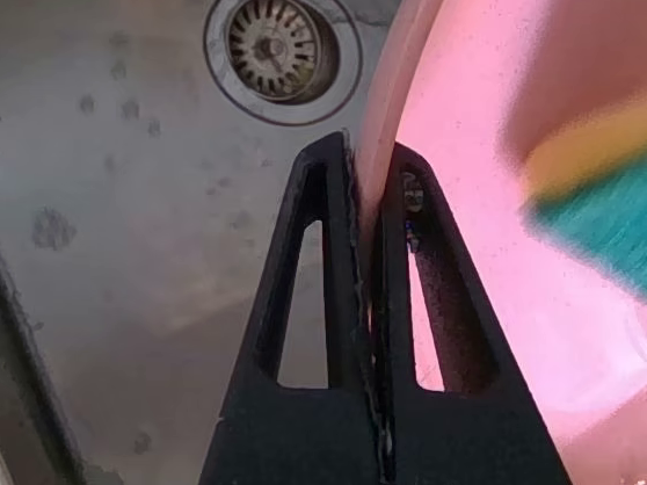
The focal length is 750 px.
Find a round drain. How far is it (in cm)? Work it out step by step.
Pixel: (283, 56)
Opposite edges: (205, 49), (358, 49)
Size in pixels = 358 - 205 = 153 px
Physical size ~ 11.4 cm
Depth = focal length * physical size / size in pixels = 750 * 11.4 / 153 = 55.9 cm
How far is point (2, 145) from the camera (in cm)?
46.4
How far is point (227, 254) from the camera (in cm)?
49.8
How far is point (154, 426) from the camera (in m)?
0.46
